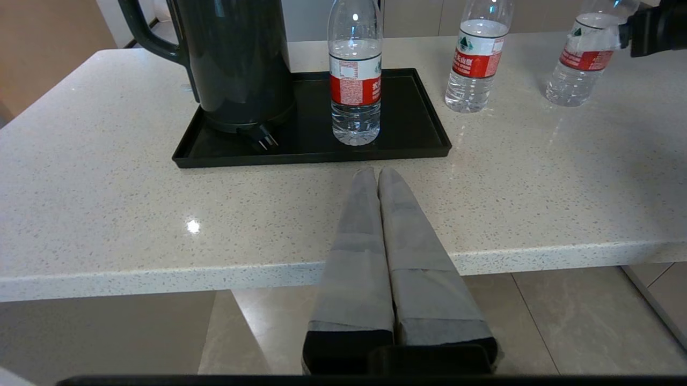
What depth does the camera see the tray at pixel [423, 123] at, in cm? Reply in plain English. The tray at pixel [423, 123] is at a depth of 50.5 centimeters.
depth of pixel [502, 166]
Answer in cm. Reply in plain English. The range from the camera to pixel [502, 166] is 43.5 centimeters.
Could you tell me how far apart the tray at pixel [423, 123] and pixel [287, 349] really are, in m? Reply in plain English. The estimated distance from pixel [287, 349] to the tray at pixel [423, 123] is 0.904 meters.
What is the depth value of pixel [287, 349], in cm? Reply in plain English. Pixel [287, 349] is at a depth of 111.9 centimeters.
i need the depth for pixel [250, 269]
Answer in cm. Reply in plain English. From the lens, pixel [250, 269] is about 33.7 centimeters away.
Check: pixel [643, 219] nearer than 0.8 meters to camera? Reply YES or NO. YES
